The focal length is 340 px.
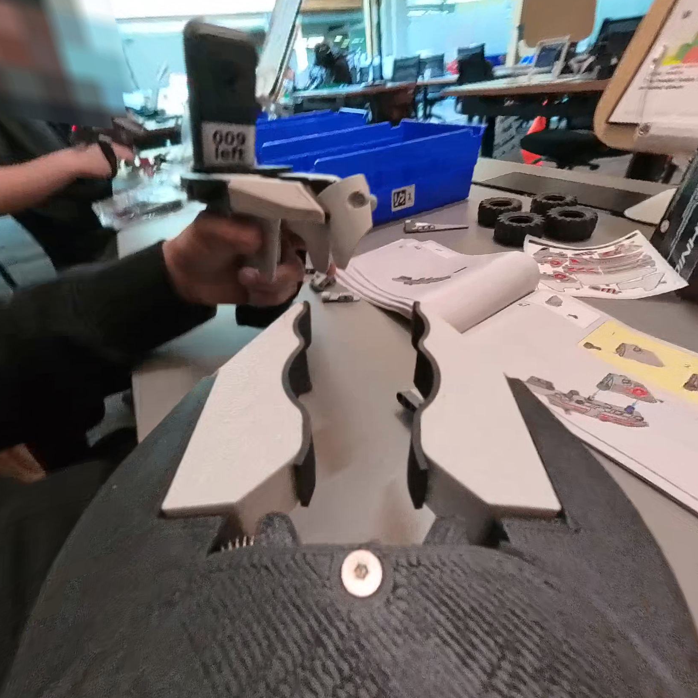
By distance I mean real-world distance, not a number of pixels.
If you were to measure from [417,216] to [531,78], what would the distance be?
1944 mm

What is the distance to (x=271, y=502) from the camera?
2.77 inches

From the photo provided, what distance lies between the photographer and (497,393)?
0.282 ft

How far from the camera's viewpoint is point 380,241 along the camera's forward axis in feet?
1.478

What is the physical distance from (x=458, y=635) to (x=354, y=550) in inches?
0.66

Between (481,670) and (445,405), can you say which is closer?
(481,670)

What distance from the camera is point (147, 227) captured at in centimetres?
60.8

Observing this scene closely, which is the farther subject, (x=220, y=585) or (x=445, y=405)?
(x=445, y=405)

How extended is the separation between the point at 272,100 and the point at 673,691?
1.421 meters

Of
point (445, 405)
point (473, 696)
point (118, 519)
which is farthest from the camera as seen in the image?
point (445, 405)

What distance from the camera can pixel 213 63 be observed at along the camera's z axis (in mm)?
215

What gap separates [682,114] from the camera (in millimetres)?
324

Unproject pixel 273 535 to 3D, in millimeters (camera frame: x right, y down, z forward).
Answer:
(-12, 31, 59)

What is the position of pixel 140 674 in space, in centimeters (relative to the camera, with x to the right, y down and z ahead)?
(-2.5, 3.8, 4.3)

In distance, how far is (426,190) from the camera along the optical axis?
0.498 meters

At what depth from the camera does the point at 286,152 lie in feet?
1.865

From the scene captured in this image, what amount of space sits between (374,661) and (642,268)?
0.403 metres

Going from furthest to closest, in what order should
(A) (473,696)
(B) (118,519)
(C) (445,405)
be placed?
1. (C) (445,405)
2. (B) (118,519)
3. (A) (473,696)

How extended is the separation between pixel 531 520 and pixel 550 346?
0.228 metres

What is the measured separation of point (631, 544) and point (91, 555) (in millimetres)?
88

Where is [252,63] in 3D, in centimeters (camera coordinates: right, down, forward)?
(-6.4, -19.3, 22.4)

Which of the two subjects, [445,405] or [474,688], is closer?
[474,688]

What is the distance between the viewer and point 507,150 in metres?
2.518
